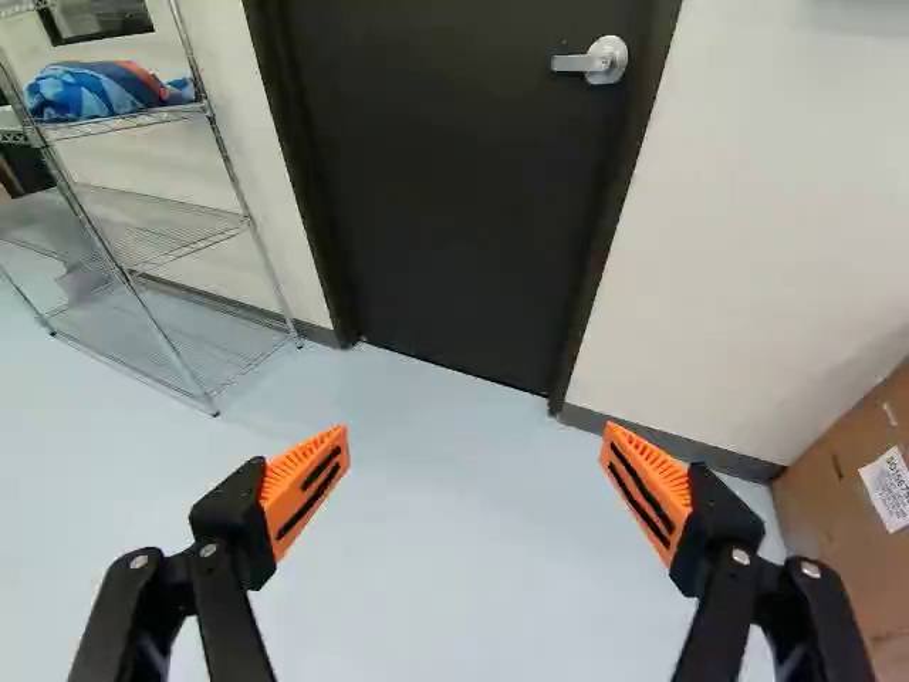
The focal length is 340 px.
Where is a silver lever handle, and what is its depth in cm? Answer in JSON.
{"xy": [604, 64], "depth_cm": 62.4}
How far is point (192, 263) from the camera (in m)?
1.519
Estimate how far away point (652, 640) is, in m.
0.739
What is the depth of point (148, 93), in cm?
82.2
